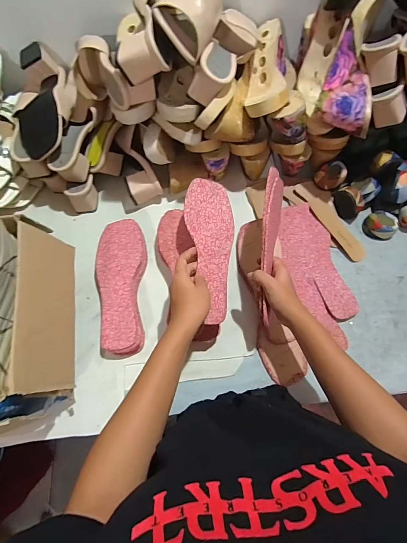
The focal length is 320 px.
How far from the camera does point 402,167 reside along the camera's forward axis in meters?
0.630

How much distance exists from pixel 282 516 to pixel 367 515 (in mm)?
47

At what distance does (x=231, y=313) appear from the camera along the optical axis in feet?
1.969

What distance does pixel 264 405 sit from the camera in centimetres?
32.5

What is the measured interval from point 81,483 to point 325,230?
561 millimetres

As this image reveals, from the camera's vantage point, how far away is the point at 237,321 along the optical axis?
59.4 centimetres

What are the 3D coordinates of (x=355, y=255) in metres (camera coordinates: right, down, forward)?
(0.304, -0.033, 0.634)

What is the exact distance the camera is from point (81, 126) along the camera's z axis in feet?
1.970

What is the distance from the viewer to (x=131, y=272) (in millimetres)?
593

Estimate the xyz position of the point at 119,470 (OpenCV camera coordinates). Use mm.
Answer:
(-81, 194, 329)

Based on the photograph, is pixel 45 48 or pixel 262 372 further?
pixel 45 48

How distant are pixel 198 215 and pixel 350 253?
0.324m

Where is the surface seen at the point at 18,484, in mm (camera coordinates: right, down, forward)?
(-640, 737, 1177)

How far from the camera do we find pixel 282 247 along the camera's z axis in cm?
62.6

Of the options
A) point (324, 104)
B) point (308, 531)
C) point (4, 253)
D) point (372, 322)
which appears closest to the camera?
point (308, 531)

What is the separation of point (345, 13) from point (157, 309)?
60.5 cm

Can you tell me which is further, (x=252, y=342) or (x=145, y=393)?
(x=252, y=342)

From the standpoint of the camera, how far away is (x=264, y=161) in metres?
0.623

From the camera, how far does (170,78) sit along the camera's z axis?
1.830 feet

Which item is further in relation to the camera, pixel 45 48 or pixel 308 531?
pixel 45 48

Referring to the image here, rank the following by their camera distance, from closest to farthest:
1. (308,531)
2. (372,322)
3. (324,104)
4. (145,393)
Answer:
(308,531), (145,393), (324,104), (372,322)

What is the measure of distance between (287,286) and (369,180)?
33.4 cm

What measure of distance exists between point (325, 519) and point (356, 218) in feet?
2.001
